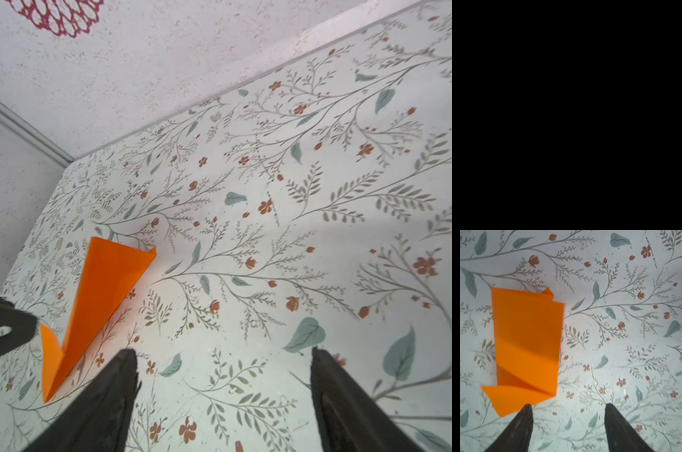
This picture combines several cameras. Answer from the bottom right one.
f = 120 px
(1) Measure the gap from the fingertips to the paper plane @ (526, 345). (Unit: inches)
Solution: Around 5.2 inches to the paper plane @ (526, 345).
